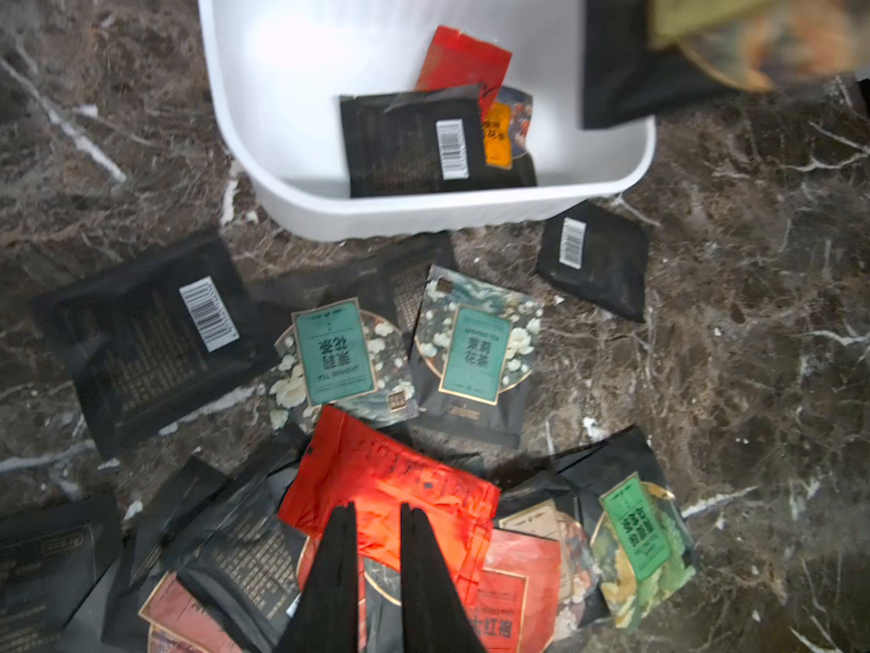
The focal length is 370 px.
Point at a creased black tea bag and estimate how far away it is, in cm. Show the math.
Pixel: (153, 330)
Edges: (121, 265), (192, 410)
Apparent size = √((192 - 121)² + (410 - 265)²) = 161 px
Actual size ≈ 7.8 cm
Depth = focal length × actual size / apparent size = 370 × 7.8 / 161 = 17.9 cm
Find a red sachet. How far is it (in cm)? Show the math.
Pixel: (356, 466)
Edges: (301, 462), (488, 544)
Apparent size = √((488 - 301)² + (544 - 462)²) = 204 px
Actual size ≈ 10.6 cm
Depth = focal length × actual size / apparent size = 370 × 10.6 / 204 = 19.2 cm
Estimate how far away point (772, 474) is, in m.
0.28
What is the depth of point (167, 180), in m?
0.20
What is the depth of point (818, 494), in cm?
28.6
